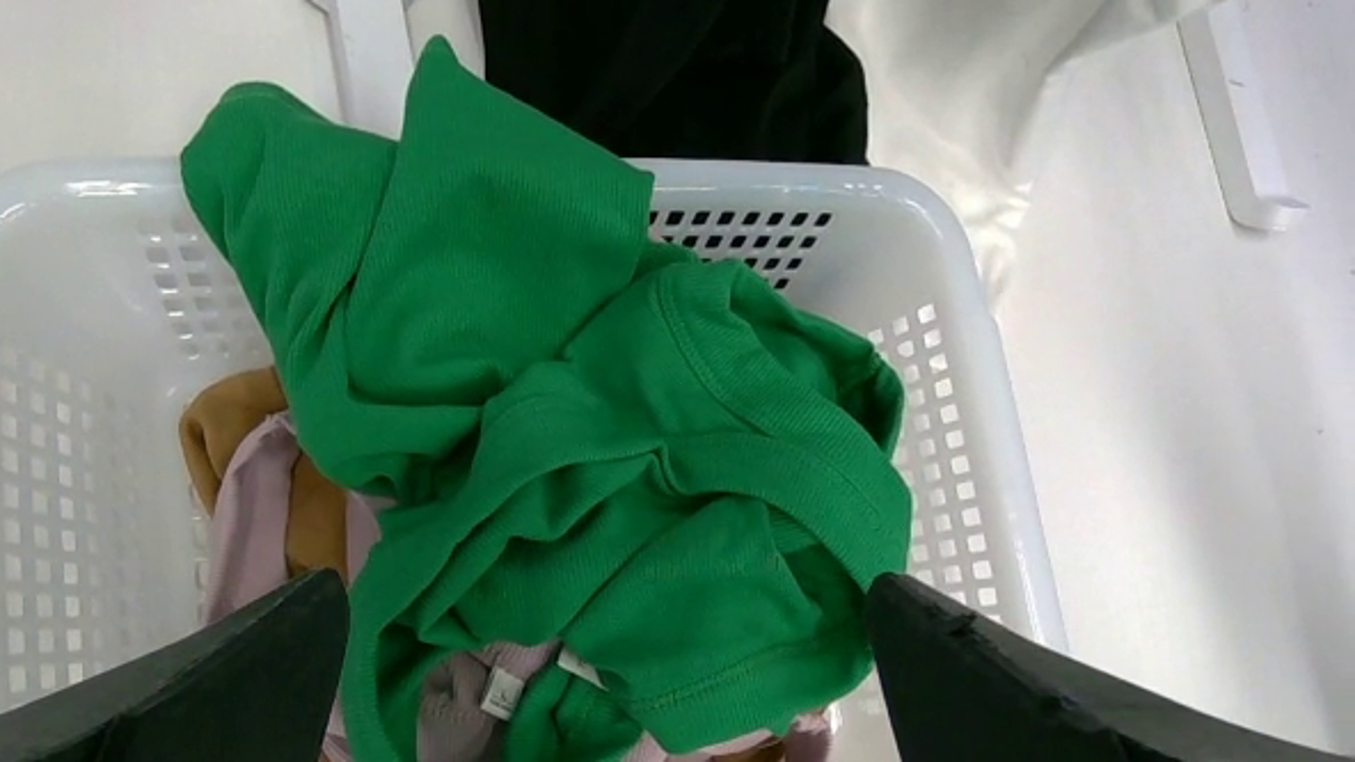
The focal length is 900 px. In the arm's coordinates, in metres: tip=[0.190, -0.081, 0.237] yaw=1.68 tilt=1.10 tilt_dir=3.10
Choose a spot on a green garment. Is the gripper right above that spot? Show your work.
Green garment: pixel (630, 451)
Where the gripper would land: (499, 625)
Gap right in the image ≈ 0.037 m
Gap up in the image ≈ 0.053 m
Image right, in the arm's axes = (cos(yaw), sin(yaw)) = (cos(1.68), sin(1.68)) = (-0.109, 0.994)
Image up, in the arm's axes = (-sin(yaw), cos(yaw)) = (-0.994, -0.109)
Move = gap right × image right + gap up × image up = 0.037 × (-0.109, 0.994) + 0.053 × (-0.994, -0.109) = (-0.057, 0.031) m
Goal = tip + move = (0.190, -0.081) + (-0.057, 0.031) = (0.133, -0.050) m
Length of the move = √((-0.057)² + 0.031²) = 0.065 m
Lined up (within 0.02 m)? 0.065 ≥ 0.02, so no
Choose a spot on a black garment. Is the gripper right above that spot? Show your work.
Black garment: pixel (660, 35)
Where the gripper would land: (499, 625)
Gap right in the image ≈ 0.055 m
Gap up in the image ≈ 0.226 m
Image right, in the arm's axes = (cos(yaw), sin(yaw)) = (cos(1.68), sin(1.68)) = (-0.109, 0.994)
Image up, in the arm's axes = (-sin(yaw), cos(yaw)) = (-0.994, -0.109)
Move = gap right × image right + gap up × image up = 0.055 × (-0.109, 0.994) + 0.226 × (-0.994, -0.109) = (-0.231, 0.030) m
Goal = tip + move = (0.190, -0.081) + (-0.231, 0.030) = (-0.041, -0.051) m
Length of the move = √((-0.231)² + 0.030²) = 0.233 m
Lined up (within 0.02 m)? 0.233 ≥ 0.02, so no
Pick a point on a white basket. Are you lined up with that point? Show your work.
White basket: pixel (85, 307)
Where the gripper would land: (499, 625)
Gap right in the image ≈ -0.135 m
Gap up in the image ≈ 0.102 m
Image right, in the arm's axes = (cos(yaw), sin(yaw)) = (cos(1.68), sin(1.68)) = (-0.109, 0.994)
Image up, in the arm's axes = (-sin(yaw), cos(yaw)) = (-0.994, -0.109)
Move = gap right × image right + gap up × image up = -0.135 × (-0.109, 0.994) + 0.102 × (-0.994, -0.109) = (-0.087, -0.145) m
Goal = tip + move = (0.190, -0.081) + (-0.087, -0.145) = (0.103, -0.226) m
Length of the move = √((-0.087)² + (-0.145)²) = 0.169 m
Lined up (within 0.02 m)? 0.169 ≥ 0.02, so no
